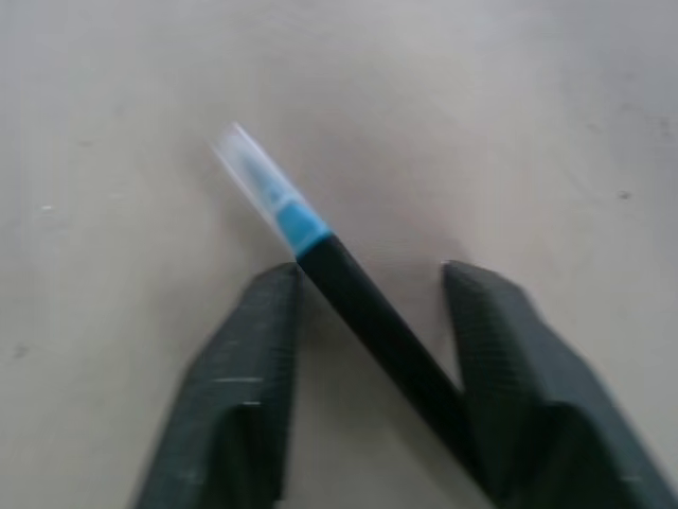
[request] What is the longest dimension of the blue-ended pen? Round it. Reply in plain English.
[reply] It's about 9 cm long.
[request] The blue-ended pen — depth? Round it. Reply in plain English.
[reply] Roughly 9 cm.
